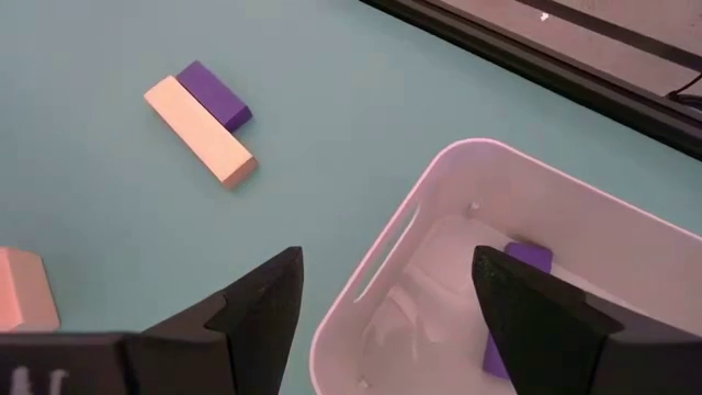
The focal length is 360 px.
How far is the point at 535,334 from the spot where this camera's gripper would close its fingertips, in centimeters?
4.6

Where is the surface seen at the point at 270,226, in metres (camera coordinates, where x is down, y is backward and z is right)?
(0.019, -0.257, -0.059)

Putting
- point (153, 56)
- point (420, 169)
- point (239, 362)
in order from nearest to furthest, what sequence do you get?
point (239, 362)
point (420, 169)
point (153, 56)

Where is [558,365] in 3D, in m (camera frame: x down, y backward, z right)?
(0.032, -0.068, 0.040)

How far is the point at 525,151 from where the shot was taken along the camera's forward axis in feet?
0.836

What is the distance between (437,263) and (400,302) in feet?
0.111

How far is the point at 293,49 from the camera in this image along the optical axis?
32.1 cm

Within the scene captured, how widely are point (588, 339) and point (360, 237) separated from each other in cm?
18.8

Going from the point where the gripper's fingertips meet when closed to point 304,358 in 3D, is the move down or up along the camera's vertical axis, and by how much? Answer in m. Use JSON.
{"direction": "down", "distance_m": 0.080}

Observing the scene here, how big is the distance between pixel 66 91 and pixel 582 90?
446mm

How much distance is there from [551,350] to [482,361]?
153 millimetres

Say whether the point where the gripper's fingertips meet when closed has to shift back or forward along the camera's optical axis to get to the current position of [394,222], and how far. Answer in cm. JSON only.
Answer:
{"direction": "forward", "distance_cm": 5.6}

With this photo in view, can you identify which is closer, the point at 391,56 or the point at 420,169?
the point at 420,169

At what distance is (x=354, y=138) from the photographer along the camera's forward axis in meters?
0.277

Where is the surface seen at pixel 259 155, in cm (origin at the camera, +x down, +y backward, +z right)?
(-3.5, -28.2, -7.3)

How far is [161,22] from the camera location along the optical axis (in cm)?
35.5

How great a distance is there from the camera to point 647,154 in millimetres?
242

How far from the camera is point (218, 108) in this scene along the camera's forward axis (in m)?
0.287

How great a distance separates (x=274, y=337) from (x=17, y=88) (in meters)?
0.427

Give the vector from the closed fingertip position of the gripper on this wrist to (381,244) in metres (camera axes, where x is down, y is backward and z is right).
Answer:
(0.002, -0.055, 0.003)

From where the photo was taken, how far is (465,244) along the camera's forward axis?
0.232 metres

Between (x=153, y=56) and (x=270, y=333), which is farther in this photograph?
(x=153, y=56)

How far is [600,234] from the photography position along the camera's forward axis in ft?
0.571

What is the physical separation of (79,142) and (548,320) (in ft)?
1.226

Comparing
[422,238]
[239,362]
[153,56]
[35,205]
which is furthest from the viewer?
[153,56]

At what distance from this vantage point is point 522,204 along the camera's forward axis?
0.635ft
